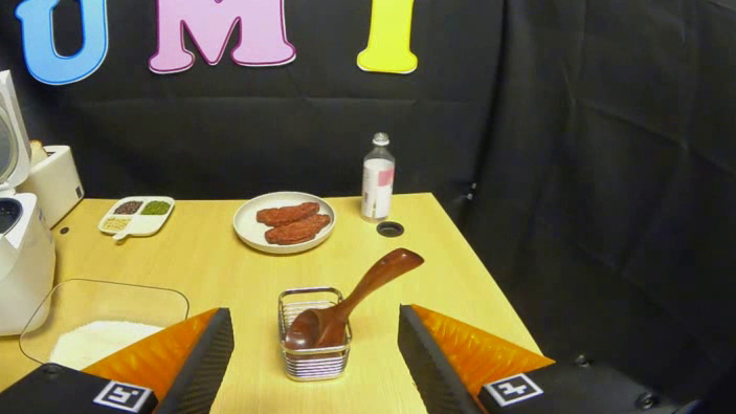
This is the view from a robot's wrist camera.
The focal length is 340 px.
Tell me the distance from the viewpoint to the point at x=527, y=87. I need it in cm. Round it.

The depth is 80cm.

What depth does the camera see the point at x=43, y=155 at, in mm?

I'd estimate 473mm.

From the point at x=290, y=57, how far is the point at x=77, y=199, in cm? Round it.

Around 67cm.

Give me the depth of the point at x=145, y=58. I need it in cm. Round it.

57cm.

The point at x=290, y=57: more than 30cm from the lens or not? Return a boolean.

True

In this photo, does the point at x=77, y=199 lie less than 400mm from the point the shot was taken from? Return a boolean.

False

